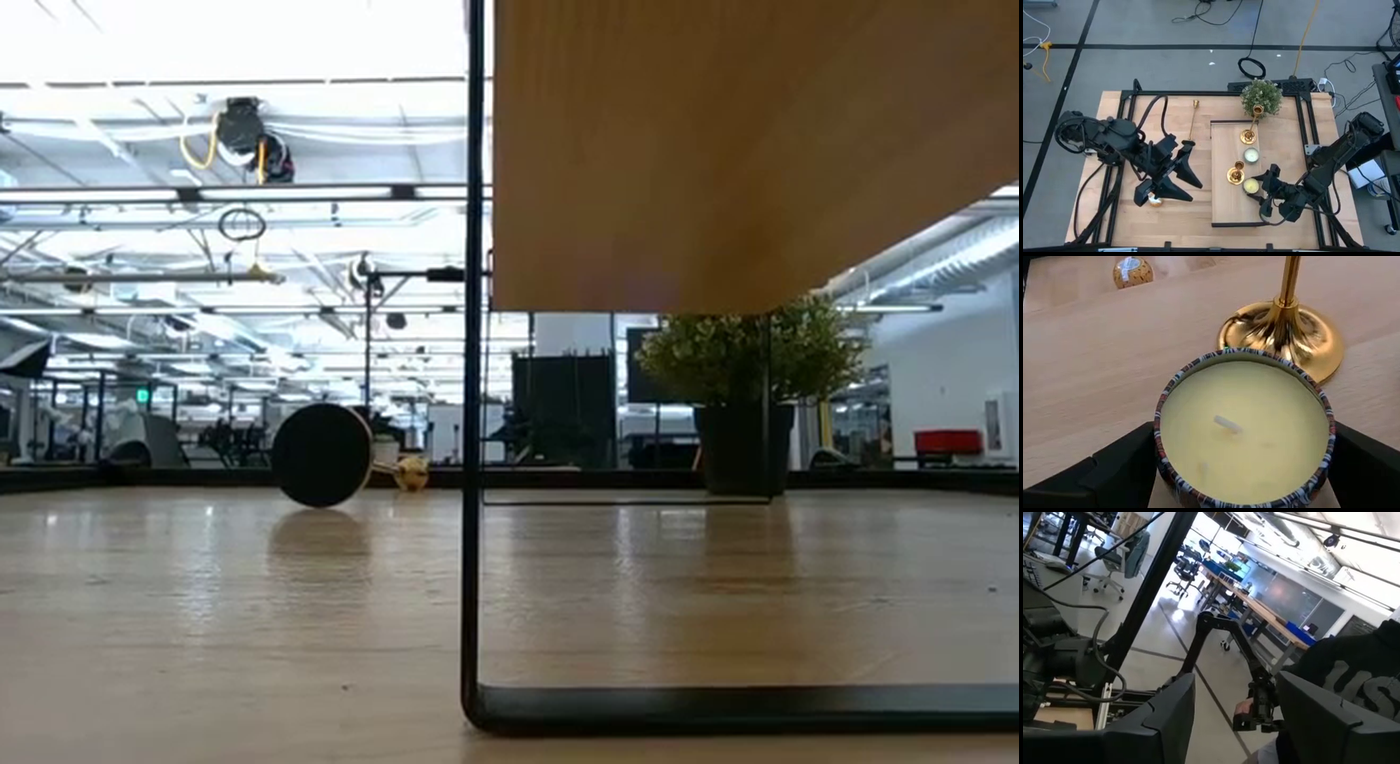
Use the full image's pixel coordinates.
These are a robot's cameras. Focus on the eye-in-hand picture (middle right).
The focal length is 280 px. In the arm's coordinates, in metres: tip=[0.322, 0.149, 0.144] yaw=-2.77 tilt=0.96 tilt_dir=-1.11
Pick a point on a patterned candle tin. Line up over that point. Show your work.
Patterned candle tin: pixel (1244, 435)
Going straight down, the gripper lands at: (1237, 432)
Offset right in the picture ≈ 0.003 m
Offset up in the picture ≈ -0.006 m
Picture right, in the arm's axes = (cos(yaw), sin(yaw)) = (cos(-2.77), sin(-2.77)) = (-0.932, -0.363)
Picture up, in the arm's axes = (-sin(yaw), cos(yaw)) = (0.363, -0.932)
Move = offset right × picture right + offset up × picture up = 0.003 × (-0.932, -0.363) + (-0.006) × (0.363, -0.932) = (-0.005, 0.005) m
Target = tip + move = (0.322, 0.149) + (-0.005, 0.005) = (0.317, 0.154) m
Length of the move = √((-0.005)² + 0.005²) = 0.007 m
Lined up before the move (within 0.02 m)? 0.007 < 0.02, so yes
